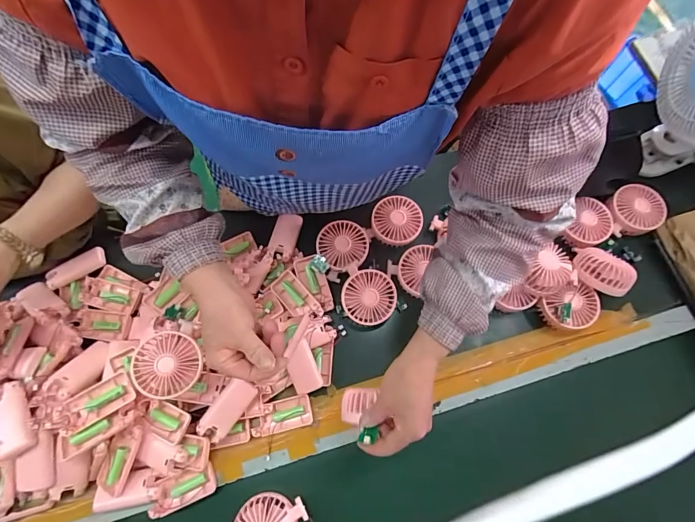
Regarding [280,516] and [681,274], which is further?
[681,274]

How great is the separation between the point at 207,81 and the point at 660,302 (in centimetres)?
79.4

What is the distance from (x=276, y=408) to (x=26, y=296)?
45.4 centimetres

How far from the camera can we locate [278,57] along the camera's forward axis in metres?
0.231

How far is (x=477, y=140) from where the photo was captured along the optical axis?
31.3cm

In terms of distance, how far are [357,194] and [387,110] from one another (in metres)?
0.217

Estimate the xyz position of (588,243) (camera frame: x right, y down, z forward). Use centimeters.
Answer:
(42.6, -3.1, 63.2)

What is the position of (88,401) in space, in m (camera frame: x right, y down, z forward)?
(-0.355, 0.192, 0.489)

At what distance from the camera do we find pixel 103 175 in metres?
0.348

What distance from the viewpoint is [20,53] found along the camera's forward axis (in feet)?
0.852

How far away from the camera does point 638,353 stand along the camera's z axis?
2.213 ft

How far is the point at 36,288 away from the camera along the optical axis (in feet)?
1.969

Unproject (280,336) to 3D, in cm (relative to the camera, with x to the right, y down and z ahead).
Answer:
(-7.3, 8.2, 38.8)

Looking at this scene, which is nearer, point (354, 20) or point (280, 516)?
point (354, 20)

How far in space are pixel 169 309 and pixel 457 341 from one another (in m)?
0.420

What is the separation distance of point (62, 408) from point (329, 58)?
56.7cm

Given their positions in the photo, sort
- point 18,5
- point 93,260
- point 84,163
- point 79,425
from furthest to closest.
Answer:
1. point 93,260
2. point 79,425
3. point 84,163
4. point 18,5

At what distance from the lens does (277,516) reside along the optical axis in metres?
0.491

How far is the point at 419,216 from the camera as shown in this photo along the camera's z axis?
62.8 cm

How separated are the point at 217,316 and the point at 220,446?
286 mm

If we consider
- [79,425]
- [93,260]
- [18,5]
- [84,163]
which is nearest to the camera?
[18,5]

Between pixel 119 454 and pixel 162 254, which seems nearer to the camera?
pixel 162 254

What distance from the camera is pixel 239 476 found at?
53.0 centimetres
